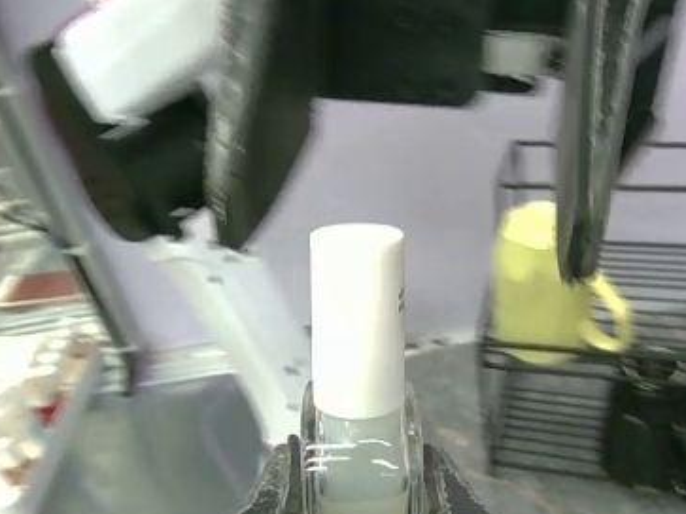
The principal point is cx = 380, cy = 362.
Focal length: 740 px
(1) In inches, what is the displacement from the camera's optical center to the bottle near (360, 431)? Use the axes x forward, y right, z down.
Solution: (4.8, -0.1, 0.5)
